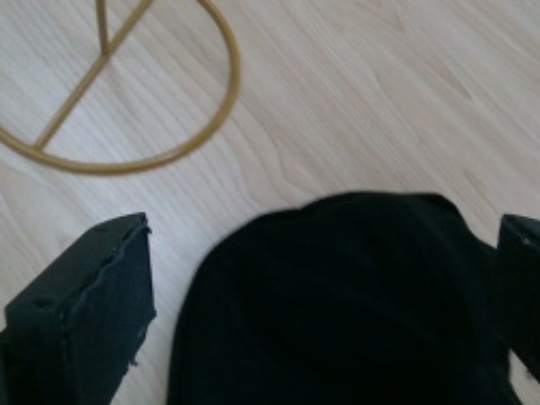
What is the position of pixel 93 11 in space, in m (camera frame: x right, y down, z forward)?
(-0.110, -0.119, 0.293)

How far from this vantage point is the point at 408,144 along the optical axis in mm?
310

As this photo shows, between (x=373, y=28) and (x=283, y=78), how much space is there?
3.54 inches

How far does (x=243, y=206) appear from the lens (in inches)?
10.45

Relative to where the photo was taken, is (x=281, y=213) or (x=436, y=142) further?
(x=436, y=142)

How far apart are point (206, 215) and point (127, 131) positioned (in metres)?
0.07

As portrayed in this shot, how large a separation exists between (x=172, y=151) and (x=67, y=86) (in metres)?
0.07

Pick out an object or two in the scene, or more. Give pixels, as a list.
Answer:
- black cap (352,328)

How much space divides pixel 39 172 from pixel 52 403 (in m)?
0.21

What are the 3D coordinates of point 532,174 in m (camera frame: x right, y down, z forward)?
(0.187, -0.020, 0.326)

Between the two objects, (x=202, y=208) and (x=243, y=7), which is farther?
(x=243, y=7)

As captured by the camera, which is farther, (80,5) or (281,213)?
(80,5)

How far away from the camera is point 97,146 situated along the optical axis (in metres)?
0.26

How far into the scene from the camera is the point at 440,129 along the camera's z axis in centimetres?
32.2

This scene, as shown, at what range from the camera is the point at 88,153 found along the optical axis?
25.7cm

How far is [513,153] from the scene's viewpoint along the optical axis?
329 millimetres

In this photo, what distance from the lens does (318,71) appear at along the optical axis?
31.6cm

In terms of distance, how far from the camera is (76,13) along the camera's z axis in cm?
28.9
